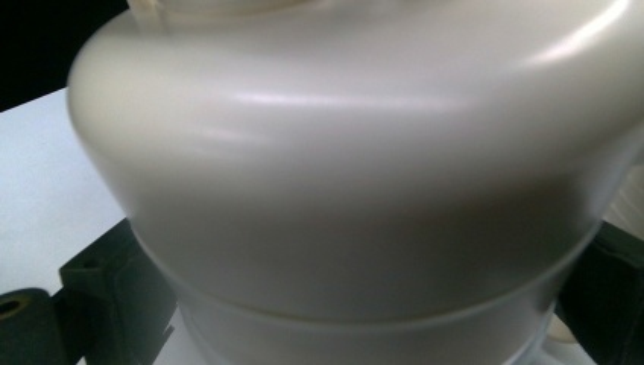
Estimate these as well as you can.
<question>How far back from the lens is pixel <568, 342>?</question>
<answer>10.6 cm</answer>
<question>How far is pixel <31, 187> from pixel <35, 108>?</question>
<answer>13.9 cm</answer>
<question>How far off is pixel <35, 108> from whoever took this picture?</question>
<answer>30.6 cm</answer>
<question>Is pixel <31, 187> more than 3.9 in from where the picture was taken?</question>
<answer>Yes</answer>
